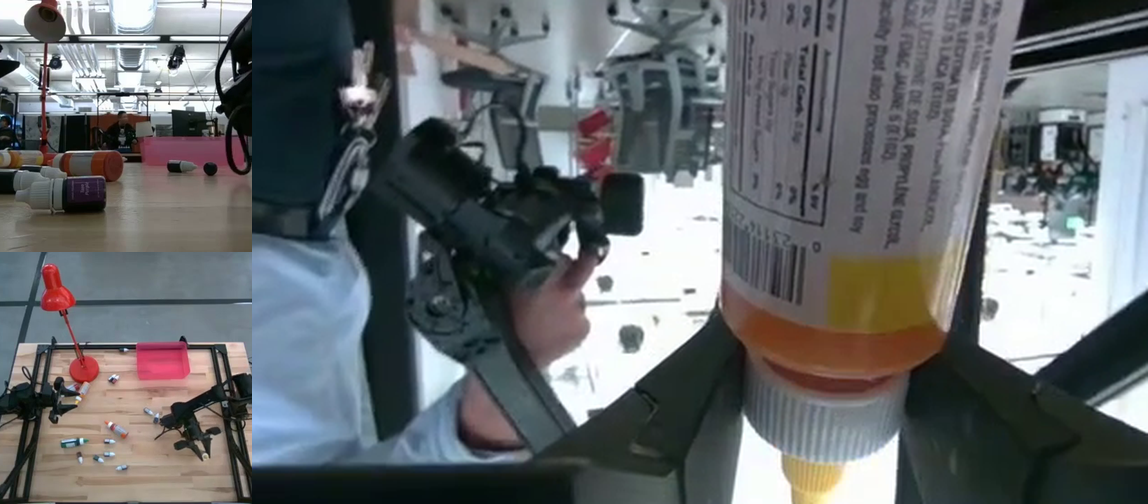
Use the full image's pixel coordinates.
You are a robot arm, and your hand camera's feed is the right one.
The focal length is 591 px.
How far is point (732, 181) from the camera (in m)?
0.075
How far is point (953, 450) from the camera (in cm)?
8.4
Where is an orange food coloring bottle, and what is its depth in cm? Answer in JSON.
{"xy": [866, 154], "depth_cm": 6.5}
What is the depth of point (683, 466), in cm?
6.0
